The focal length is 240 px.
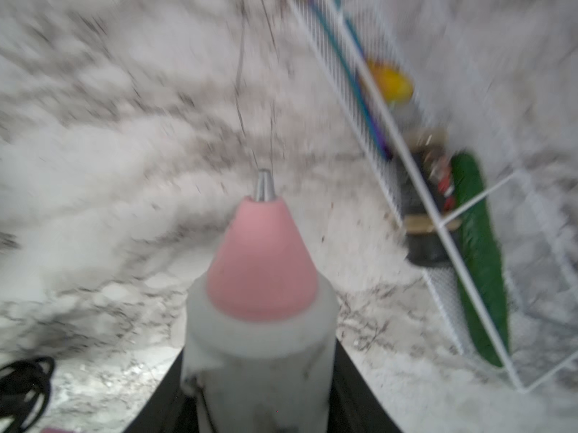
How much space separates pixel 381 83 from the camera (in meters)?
0.22

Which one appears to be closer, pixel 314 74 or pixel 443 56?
pixel 314 74

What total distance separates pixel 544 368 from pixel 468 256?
0.519ft

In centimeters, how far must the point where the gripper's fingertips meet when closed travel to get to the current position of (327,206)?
15.4

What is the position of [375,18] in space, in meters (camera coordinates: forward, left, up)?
(0.241, -0.082, 0.178)

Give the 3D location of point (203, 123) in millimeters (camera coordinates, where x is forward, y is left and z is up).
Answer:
(207, 77, 77)

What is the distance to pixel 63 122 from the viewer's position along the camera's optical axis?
182 millimetres

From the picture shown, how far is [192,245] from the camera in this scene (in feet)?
0.67

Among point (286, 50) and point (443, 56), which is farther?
point (443, 56)

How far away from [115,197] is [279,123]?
15.7cm

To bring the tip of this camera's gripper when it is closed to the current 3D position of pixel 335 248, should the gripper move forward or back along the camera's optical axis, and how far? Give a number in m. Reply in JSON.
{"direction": "forward", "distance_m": 0.138}

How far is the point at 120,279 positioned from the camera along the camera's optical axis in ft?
0.63

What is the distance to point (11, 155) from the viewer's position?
0.17 metres

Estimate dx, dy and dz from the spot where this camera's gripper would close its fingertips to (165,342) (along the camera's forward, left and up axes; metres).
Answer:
(0.104, 0.096, -0.053)

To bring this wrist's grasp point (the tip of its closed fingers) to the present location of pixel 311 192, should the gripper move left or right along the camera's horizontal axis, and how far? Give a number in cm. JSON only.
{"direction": "right", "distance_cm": 3.0}

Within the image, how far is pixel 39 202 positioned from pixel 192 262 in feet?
0.44

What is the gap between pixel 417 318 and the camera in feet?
0.82

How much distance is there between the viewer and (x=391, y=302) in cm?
24.5

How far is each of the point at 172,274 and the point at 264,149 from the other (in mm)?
132

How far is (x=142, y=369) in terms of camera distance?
19.6cm

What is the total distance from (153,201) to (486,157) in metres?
0.33

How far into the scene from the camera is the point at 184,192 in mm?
204

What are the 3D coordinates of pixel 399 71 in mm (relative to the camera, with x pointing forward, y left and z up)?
(229, -98, 123)

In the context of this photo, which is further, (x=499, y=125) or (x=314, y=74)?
(x=499, y=125)

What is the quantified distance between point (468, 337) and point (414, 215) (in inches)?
5.41
